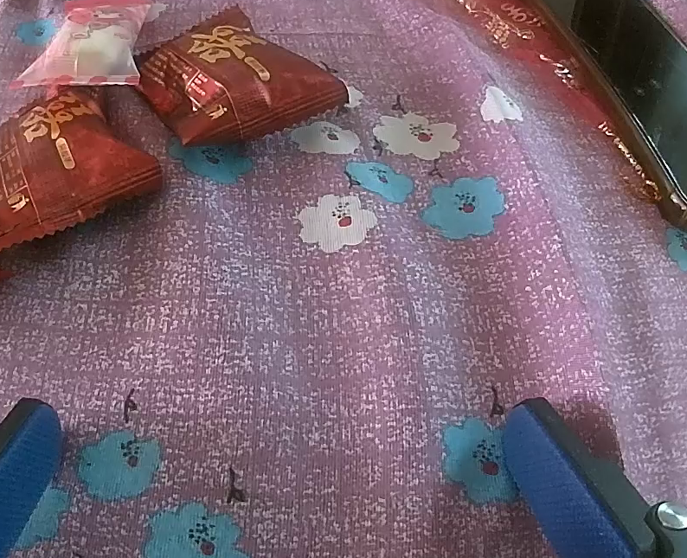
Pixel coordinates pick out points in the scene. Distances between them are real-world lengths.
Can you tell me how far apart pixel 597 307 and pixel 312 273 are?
78mm

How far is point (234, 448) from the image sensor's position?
4.32 inches

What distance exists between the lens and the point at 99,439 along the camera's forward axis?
0.107 m

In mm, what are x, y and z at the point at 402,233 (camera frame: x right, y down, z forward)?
(16, -12, 145)

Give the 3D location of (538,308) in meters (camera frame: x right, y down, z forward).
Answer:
(0.051, 0.008, 0.134)

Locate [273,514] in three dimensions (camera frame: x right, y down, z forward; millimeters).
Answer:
(-13, 49, 103)

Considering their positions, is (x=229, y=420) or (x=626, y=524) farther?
(x=229, y=420)

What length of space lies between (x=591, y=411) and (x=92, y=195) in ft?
0.455

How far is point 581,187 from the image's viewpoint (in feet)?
0.520

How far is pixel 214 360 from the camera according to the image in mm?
120

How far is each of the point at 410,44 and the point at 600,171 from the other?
8.8 cm

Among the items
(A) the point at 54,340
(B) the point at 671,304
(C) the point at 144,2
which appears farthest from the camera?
(C) the point at 144,2

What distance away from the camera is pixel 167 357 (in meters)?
0.119

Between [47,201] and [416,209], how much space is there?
0.335ft

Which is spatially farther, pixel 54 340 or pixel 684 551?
pixel 54 340

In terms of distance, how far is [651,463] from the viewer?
4.45 inches

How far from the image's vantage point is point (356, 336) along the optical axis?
0.127 metres

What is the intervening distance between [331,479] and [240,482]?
0.064ft

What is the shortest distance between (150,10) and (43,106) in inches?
3.43

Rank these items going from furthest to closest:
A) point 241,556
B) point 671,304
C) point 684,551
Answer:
1. point 671,304
2. point 241,556
3. point 684,551

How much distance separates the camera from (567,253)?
0.143 m

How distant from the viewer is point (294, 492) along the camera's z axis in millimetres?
106

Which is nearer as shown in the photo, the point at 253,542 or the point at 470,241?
the point at 253,542
